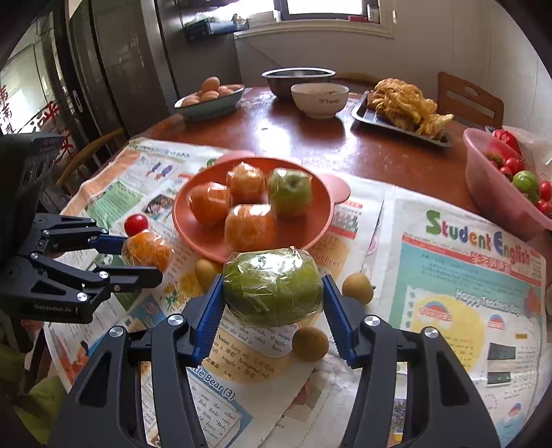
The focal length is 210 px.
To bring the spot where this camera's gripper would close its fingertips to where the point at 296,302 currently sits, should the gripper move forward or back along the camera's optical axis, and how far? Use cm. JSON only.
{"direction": "back", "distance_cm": 3.4}

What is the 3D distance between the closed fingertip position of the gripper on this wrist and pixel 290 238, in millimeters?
57

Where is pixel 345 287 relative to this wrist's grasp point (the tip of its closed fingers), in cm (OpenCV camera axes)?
(4.9, 0.5, 0.8)

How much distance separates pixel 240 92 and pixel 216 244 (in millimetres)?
409

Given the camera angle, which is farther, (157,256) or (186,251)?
(186,251)

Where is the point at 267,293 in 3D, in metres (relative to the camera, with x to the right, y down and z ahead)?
(-0.003, 0.030, 0.094)

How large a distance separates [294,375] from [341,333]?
6.3 cm

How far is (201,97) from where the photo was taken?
1.422ft

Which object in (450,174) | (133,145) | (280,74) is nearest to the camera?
(450,174)

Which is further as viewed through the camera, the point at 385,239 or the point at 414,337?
the point at 385,239

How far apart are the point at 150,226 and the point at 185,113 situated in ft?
1.102

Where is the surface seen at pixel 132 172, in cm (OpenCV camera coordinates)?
(-26.0, -10.2, 31.9)

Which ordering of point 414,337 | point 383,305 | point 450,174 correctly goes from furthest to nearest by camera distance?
point 450,174 > point 383,305 > point 414,337

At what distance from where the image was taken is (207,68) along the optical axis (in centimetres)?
80.7

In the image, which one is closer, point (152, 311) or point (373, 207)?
point (152, 311)

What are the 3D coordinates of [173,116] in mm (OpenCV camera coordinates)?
(-303, -333, 523)

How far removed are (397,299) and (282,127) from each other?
12.83 inches

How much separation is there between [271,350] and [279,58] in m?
1.337

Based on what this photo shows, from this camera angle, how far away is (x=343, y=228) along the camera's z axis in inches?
7.31

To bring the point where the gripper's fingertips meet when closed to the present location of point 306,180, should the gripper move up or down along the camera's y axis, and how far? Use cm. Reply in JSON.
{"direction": "up", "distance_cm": 7.4}

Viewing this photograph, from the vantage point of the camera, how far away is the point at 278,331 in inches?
5.32

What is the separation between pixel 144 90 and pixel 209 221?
3.070ft

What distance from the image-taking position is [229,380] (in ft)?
0.370

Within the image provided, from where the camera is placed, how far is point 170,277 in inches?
6.77

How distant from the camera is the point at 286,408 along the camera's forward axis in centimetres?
9.8

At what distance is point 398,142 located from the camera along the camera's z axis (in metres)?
0.292

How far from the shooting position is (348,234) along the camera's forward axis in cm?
18.1
